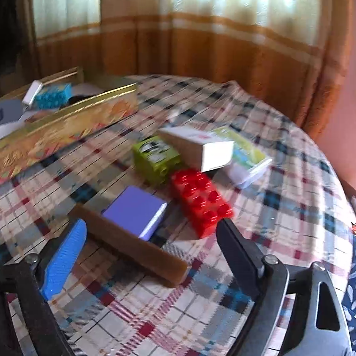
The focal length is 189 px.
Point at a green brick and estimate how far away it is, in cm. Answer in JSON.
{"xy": [154, 156], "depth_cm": 17.3}
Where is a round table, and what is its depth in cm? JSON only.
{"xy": [286, 203], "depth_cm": 16.0}
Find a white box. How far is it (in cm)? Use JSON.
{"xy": [197, 147], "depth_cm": 16.1}
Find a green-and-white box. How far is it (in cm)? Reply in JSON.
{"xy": [245, 156], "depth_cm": 18.1}
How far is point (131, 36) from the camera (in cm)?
65.3
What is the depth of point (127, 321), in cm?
9.3
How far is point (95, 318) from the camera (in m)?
0.094
